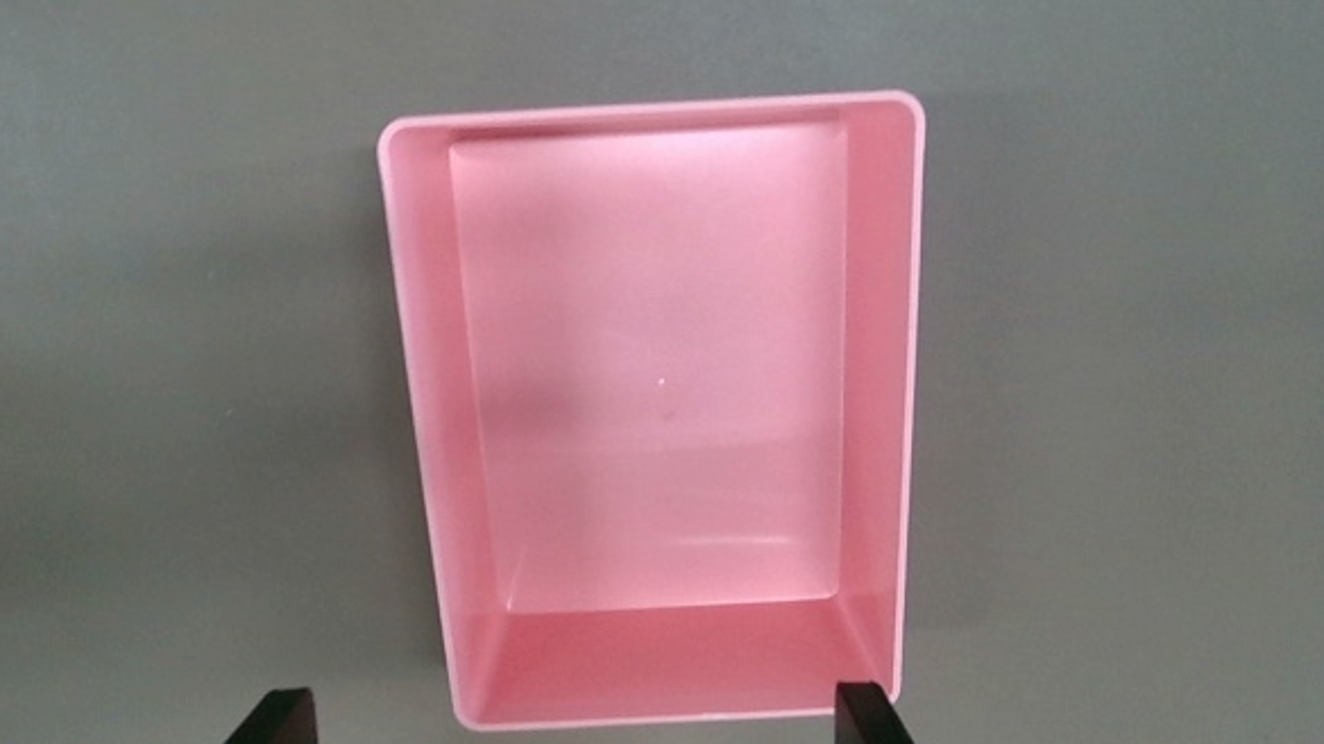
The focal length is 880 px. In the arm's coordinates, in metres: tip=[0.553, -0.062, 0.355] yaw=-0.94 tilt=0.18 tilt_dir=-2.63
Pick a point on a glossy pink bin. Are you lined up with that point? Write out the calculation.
Glossy pink bin: pixel (658, 298)
Where the gripper would land: (622, 305)
Error right in the image ≈ 0.020 m
Error up in the image ≈ 0.004 m
Image right, in the arm's axes = (cos(yaw), sin(yaw)) = (cos(-0.94), sin(-0.94)) = (0.590, -0.808)
Image up, in the arm's axes = (-sin(yaw), cos(yaw)) = (0.808, 0.590)
Move = error right × image right + error up × image up = 0.020 × (0.590, -0.808) + 0.004 × (0.808, 0.590) = (0.015, -0.014) m
Target = tip + move = (0.553, -0.062) + (0.015, -0.014) = (0.568, -0.076) m
Length of the move = √(0.015² + (-0.014)²) = 0.021 m
Lined up (within 0.02 m)? 0.021 ≥ 0.02, so no
